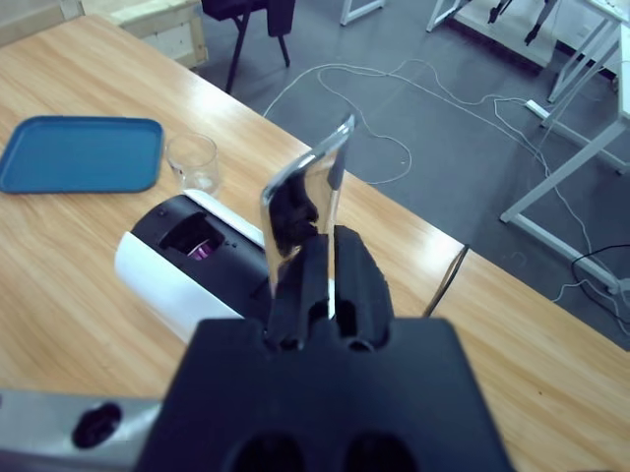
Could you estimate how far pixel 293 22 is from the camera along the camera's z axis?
2369 millimetres

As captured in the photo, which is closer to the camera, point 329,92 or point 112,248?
point 112,248

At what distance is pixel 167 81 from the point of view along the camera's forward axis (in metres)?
0.62

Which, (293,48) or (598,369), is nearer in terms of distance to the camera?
(598,369)

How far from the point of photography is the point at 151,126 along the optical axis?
54.0cm

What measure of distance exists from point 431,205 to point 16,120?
1.63 meters

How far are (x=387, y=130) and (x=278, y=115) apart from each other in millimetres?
707

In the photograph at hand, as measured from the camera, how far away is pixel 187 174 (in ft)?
1.40

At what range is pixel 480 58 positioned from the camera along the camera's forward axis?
272.1cm

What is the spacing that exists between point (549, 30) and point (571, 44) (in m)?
0.25

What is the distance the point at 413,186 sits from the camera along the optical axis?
1.70 metres

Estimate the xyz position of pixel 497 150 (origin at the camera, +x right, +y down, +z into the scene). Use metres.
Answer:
(1.221, -0.697, 2.044)

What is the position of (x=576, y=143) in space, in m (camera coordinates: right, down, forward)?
(2.016, -0.856, 2.289)

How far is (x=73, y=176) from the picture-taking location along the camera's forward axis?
0.46 meters

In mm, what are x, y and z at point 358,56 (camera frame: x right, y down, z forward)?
(279, -1532, 2302)

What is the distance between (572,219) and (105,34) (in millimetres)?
2438

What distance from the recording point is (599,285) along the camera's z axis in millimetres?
1594

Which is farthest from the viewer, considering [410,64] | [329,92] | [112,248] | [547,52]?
[547,52]

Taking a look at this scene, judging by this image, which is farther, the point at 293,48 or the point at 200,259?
the point at 293,48

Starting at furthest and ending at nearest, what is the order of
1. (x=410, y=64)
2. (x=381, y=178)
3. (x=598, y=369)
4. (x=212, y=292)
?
(x=410, y=64) → (x=381, y=178) → (x=598, y=369) → (x=212, y=292)

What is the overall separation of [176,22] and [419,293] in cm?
135.0

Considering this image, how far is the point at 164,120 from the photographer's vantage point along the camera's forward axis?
0.56m

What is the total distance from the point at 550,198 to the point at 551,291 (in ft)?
2.49
